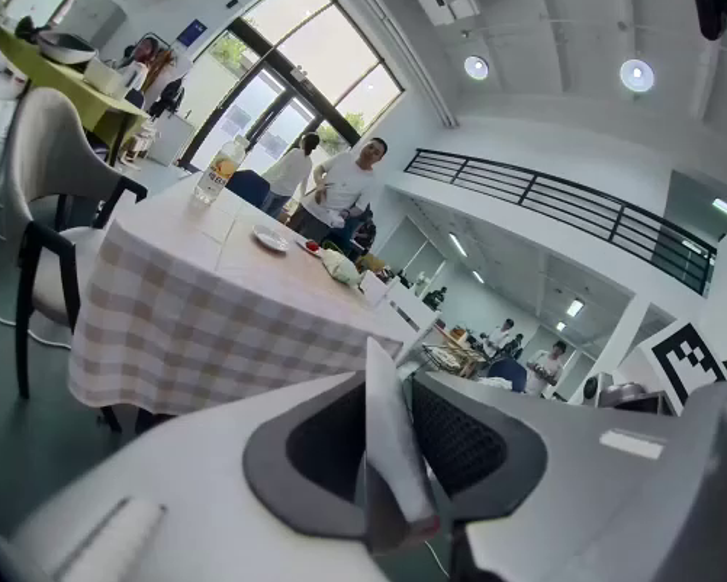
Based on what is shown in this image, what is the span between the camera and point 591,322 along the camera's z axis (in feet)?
10.989

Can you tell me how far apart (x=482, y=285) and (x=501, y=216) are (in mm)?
3133

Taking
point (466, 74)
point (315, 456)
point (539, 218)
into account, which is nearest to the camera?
point (315, 456)

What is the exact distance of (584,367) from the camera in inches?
158.18

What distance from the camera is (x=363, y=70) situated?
3335mm

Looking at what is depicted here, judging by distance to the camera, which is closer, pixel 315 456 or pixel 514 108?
pixel 315 456

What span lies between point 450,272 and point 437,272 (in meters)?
0.398

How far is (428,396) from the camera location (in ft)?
0.302

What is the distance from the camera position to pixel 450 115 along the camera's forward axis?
13.359 feet

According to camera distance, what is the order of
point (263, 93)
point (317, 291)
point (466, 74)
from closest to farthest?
point (317, 291)
point (263, 93)
point (466, 74)

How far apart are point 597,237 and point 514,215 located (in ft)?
4.310

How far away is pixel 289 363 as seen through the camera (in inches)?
17.64

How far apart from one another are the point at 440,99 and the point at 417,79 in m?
0.727

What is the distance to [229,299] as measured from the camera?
1.061ft

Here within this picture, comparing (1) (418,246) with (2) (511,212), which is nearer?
(2) (511,212)

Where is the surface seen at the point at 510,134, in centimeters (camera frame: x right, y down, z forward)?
(292.7, -319.9, 317.8)

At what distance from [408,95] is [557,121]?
3336 millimetres

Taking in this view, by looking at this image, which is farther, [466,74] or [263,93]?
[466,74]

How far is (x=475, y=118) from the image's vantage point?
386.8 centimetres

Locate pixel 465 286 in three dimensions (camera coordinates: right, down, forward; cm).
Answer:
(294.6, -9.2, 593.6)

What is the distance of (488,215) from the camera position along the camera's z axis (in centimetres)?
318.5

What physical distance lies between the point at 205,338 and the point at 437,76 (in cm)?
620.6

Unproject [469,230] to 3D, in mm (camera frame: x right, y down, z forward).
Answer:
(2404, -1380, 4482)
